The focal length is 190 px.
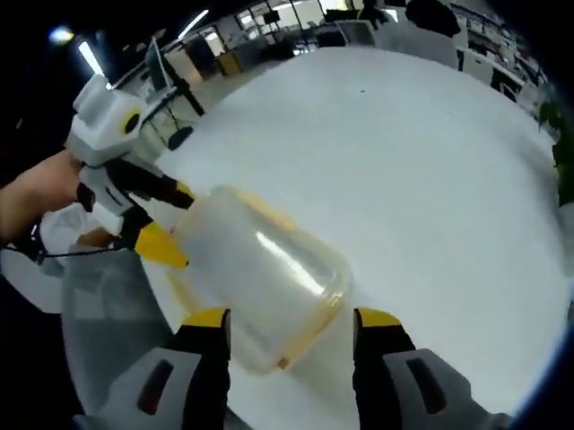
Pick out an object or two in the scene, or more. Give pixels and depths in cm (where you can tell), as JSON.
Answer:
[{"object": "container", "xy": [260, 282], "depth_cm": 21.0}, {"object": "yellow latch", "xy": [269, 212]}]

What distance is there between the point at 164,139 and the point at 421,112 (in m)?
1.138

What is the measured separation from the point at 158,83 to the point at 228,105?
382mm

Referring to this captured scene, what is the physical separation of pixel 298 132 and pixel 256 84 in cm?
44.8

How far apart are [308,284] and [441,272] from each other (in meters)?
0.153

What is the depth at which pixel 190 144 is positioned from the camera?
1.491 feet

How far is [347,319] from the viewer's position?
6.52 inches

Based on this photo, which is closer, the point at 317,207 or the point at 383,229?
the point at 383,229

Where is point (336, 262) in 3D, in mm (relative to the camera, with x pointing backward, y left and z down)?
(-197, -50, 44)

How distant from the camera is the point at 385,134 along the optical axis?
266 millimetres

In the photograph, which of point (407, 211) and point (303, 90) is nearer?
point (407, 211)

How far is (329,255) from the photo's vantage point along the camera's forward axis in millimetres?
203

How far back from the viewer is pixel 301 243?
8.64 inches

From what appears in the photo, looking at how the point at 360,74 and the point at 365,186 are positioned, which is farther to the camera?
the point at 360,74

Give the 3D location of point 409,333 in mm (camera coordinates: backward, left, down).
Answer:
(-139, -121, 115)

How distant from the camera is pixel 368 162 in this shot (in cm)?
24.8

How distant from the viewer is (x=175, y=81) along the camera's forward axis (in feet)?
1.734

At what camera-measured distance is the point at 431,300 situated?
146 mm
